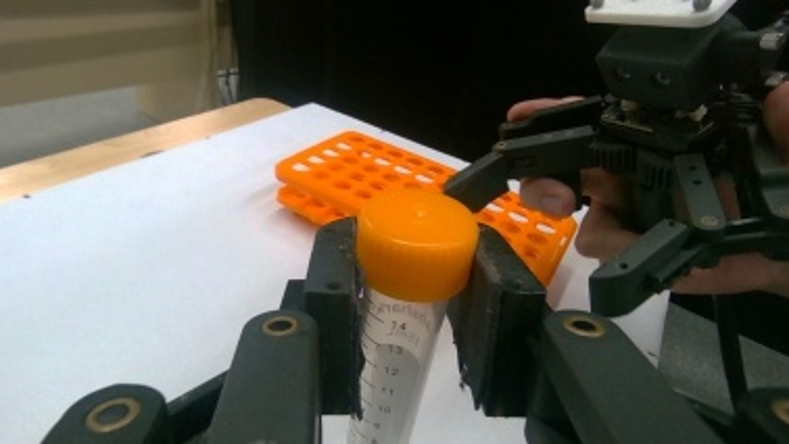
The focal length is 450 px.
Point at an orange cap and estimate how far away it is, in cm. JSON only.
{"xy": [416, 226], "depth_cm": 9.1}
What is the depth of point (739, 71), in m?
0.183
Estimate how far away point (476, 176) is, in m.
0.236
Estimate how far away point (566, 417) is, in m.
0.072
